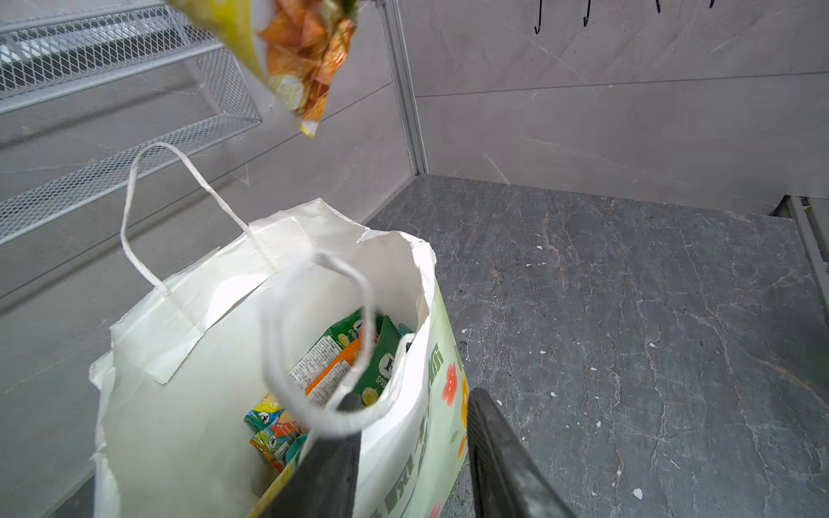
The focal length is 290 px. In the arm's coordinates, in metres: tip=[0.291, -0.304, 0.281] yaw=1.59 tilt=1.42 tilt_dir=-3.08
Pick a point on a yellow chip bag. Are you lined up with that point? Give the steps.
Yellow chip bag: at (289, 38)
Spot straight below the gripper: below the image
Gap right in the image ≈ -0.041 m
Gap up in the image ≈ 0.135 m
Image right, in the arm's axes = (cos(yaw), sin(yaw)) = (cos(1.59), sin(1.59)) = (-0.019, 1.000)
Image up, in the arm's axes = (-sin(yaw), cos(yaw)) = (-1.000, -0.019)
Move = gap right * image right + gap up * image up = -0.041 * (-0.019, 1.000) + 0.135 * (-1.000, -0.019) = (-0.134, -0.044) m
Goal = tip + move = (0.291, -0.304) + (-0.134, -0.044) = (0.157, -0.348) m
Distance to move = sqrt((-0.134)^2 + (-0.044)^2) = 0.141 m
Lined up (within 0.02 m)? 0.141 >= 0.02, so no
